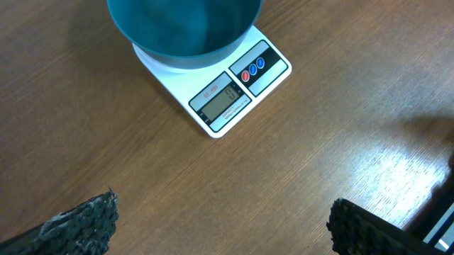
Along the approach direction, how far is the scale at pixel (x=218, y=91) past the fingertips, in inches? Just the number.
9.0
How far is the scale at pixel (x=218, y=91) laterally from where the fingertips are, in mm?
left by 12
